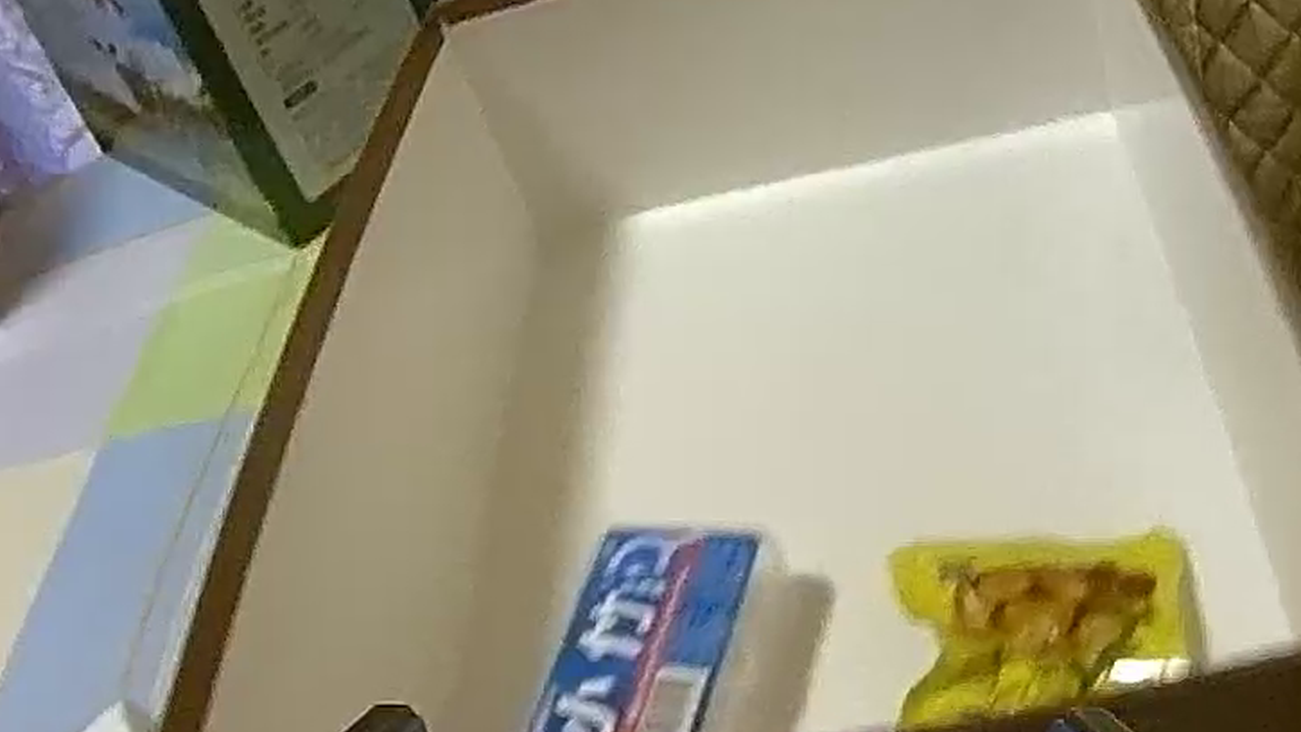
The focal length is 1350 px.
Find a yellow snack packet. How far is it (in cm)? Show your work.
Pixel: (1045, 623)
Edge pixels: (937, 634), (1190, 619)
Size in the image = √((1190 − 937)² + (634 − 619)²) = 253 px
Physical size ≈ 6.7 cm
Distance from the camera = focal length × physical size / size in the image = 1350 × 6.7 / 253 = 35.8 cm
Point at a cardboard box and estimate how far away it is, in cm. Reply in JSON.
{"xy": [855, 234], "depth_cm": 50.8}
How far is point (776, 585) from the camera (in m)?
0.399
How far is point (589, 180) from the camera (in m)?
0.543
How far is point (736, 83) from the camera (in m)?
0.510
